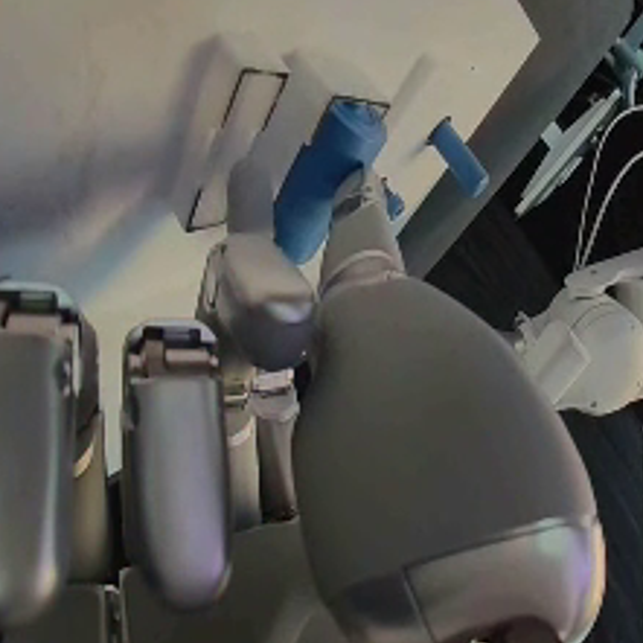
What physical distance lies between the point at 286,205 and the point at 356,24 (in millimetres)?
60

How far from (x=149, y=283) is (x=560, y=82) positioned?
512 mm

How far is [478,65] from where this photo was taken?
8.39 inches

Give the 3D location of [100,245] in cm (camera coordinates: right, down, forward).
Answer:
(-7.6, -2.0, 12.1)

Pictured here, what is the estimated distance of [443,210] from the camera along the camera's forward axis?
1.573 ft

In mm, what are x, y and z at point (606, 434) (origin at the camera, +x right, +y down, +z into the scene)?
(1810, 604, 2083)

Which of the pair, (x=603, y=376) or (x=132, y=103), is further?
(x=603, y=376)

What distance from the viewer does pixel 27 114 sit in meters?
0.071

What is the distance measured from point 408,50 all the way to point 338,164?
7.0 centimetres

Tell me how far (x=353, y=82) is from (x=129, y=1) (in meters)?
0.082

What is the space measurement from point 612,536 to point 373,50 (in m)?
2.325

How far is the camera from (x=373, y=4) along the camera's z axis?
0.398ft

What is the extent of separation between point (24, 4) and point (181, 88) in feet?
0.161

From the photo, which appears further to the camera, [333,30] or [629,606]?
[629,606]

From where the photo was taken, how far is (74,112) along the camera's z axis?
0.080m

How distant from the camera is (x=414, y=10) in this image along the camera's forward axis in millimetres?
138

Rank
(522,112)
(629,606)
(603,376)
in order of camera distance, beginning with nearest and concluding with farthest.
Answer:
(603,376)
(522,112)
(629,606)

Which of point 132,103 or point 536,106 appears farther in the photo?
point 536,106

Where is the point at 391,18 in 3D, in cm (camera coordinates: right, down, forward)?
(2.7, -9.4, 13.2)

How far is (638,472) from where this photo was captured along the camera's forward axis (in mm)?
2209

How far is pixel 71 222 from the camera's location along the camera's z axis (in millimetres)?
104

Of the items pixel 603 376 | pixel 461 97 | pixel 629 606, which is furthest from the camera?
pixel 629 606

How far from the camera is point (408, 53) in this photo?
157mm
